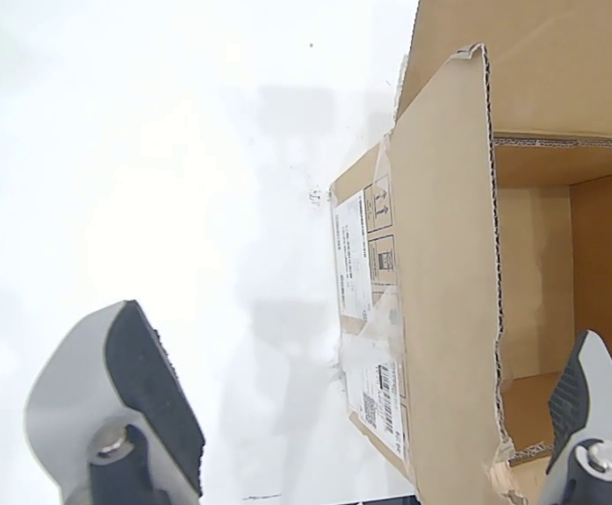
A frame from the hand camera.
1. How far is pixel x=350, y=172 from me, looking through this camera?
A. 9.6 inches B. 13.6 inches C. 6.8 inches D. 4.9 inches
B. 13.6 inches
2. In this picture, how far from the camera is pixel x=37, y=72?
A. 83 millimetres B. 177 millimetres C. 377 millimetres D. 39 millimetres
C. 377 millimetres
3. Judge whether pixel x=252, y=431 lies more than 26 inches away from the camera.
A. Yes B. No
B. No
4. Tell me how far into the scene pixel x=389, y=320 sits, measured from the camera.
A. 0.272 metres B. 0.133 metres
A. 0.272 metres
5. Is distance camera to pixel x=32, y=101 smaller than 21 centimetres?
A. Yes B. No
B. No
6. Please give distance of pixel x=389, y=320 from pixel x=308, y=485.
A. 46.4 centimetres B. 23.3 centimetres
B. 23.3 centimetres
